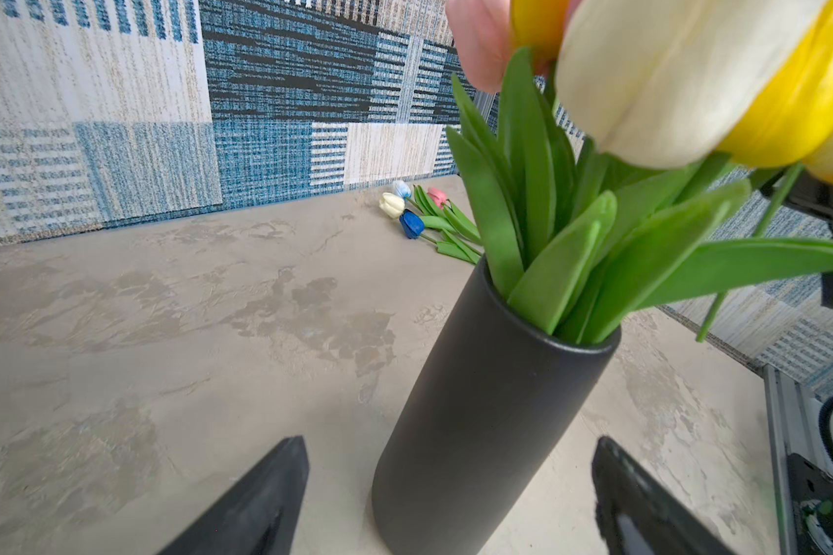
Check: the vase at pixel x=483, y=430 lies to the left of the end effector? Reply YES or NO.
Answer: NO
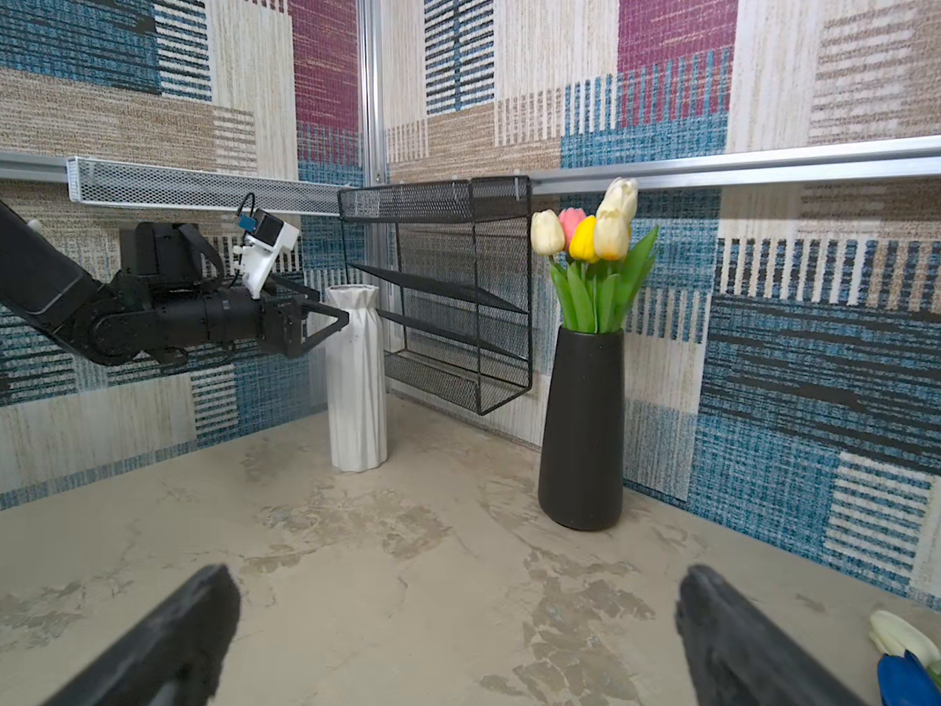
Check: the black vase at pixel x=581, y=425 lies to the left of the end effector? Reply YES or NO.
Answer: NO
